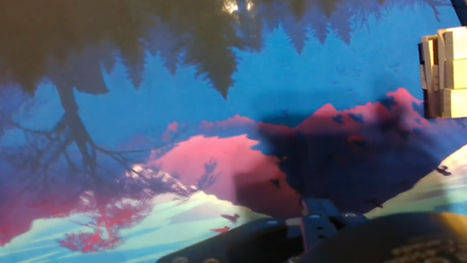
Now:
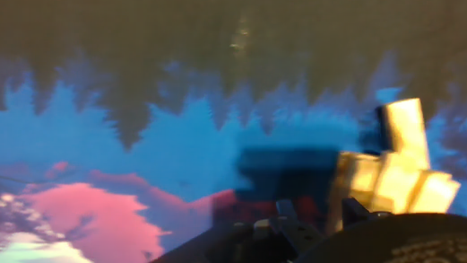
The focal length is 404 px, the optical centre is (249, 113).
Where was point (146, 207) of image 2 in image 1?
[258, 142]
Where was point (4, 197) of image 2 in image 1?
[134, 169]
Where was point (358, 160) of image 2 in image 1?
[451, 33]
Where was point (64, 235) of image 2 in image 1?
[196, 186]
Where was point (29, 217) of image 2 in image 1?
[161, 179]
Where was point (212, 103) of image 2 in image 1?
[289, 30]
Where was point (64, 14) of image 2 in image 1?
out of view
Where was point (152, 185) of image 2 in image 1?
[256, 121]
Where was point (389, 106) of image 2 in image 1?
out of view
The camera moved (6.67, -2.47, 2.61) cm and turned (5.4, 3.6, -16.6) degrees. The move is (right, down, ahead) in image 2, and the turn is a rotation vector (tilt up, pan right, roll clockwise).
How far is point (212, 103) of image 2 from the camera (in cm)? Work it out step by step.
Match in image 1: (289, 30)
Lens distortion: small
Corrected for the turn = (289, 30) rotated by (-5.4, -3.6, 16.6) degrees = (280, 80)
Parallax in x = 280 - 212 = 68 px
Pixels from centre = 280 - 249 = 31 px
Depth = (focal length * move right - pixels from centre * move ahead) / parallax = (404 * 6.67 - 31 * 2.61) / 68 = (2694.68 - 80.91) / 68 = 2613.77 / 68 = 38.4 cm
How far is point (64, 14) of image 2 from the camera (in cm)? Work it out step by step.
Match in image 1: out of view, so can't triangulate
Depth: about 37.8 cm
